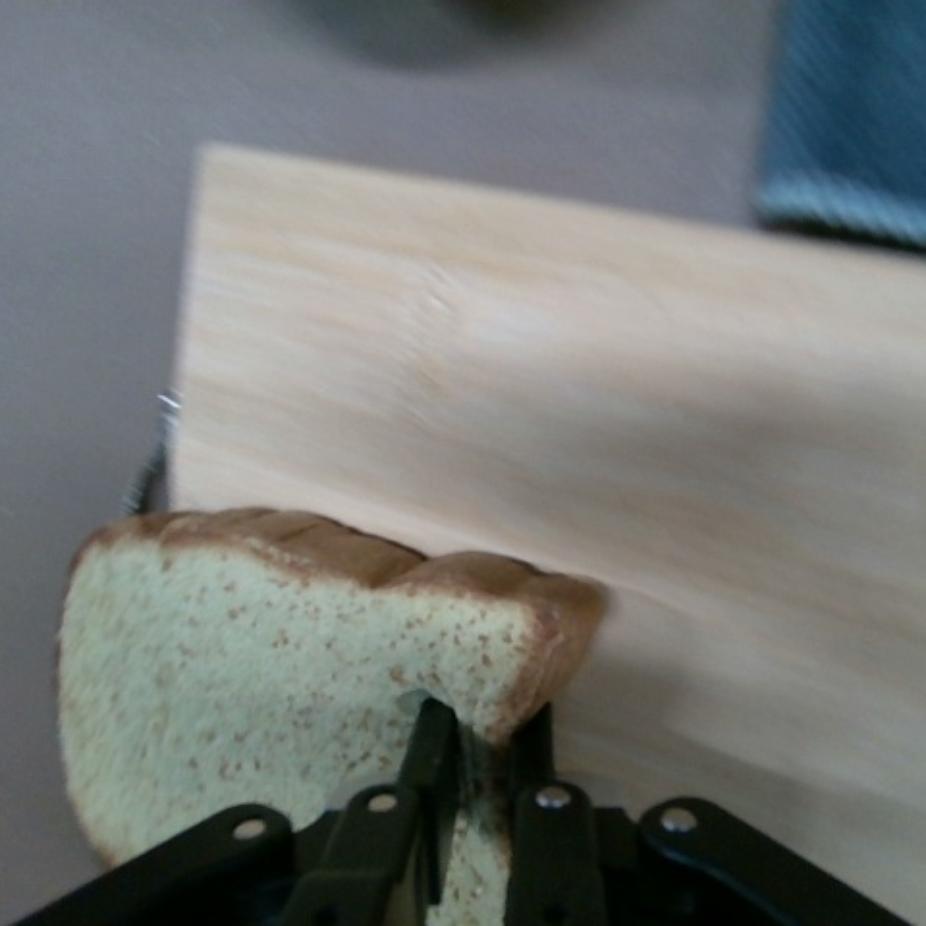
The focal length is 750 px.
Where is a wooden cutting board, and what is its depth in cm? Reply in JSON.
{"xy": [707, 419], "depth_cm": 14.5}
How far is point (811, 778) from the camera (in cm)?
14.7
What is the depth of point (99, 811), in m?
0.199
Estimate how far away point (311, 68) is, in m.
0.177
